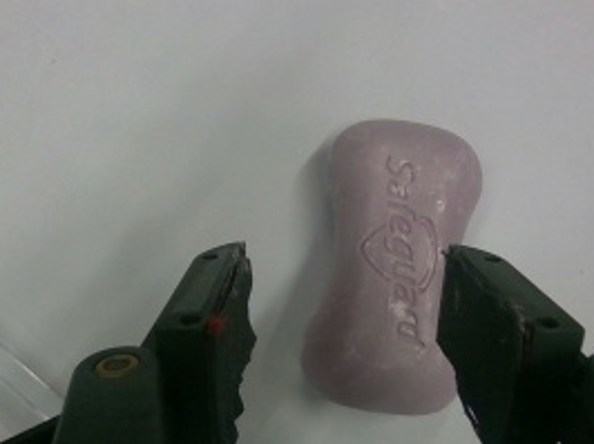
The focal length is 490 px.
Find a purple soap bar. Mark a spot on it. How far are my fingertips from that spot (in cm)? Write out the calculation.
Where the fingertips would meet: pixel (343, 300), depth ≈ 11.4 cm
Purple soap bar: pixel (394, 277), depth ≈ 14.0 cm
Forward = object depth - fingertip depth = 14.0 - 11.4 = 2.6 cm
Right of the fingertips ≈ 1.7 cm
Down from the fingertips ≈ -0.5 cm
Distance = √(forward² + right² + down²) = √(2.6² + 1.7² + (-0.5)²) = 3.1 cm
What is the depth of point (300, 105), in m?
0.183
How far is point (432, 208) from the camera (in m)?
0.144
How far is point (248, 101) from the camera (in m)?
0.183
